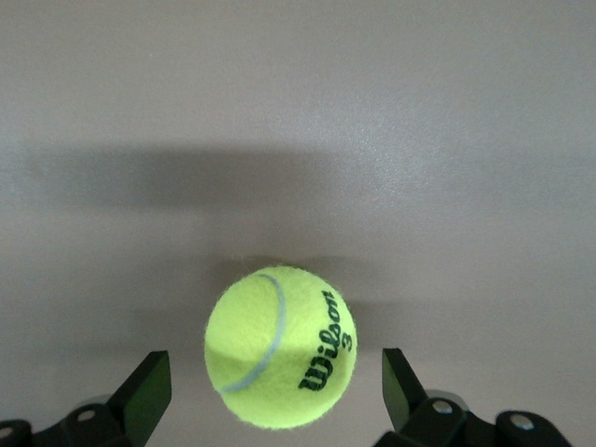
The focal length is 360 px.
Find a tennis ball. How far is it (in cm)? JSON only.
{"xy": [282, 342], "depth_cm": 13.9}
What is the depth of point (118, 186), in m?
0.181
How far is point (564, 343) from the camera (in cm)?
20.1
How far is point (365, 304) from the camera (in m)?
0.194
